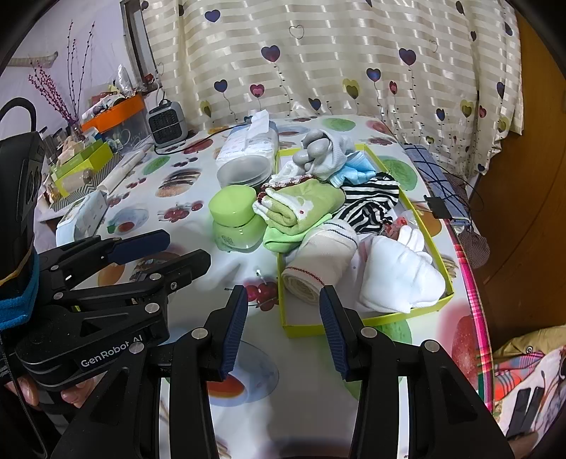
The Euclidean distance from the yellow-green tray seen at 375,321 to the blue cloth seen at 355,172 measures 6.4in.
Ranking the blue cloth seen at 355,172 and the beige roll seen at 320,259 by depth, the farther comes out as the blue cloth.
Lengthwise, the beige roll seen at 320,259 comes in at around 3.1in.
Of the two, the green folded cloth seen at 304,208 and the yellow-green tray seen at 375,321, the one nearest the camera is the yellow-green tray.
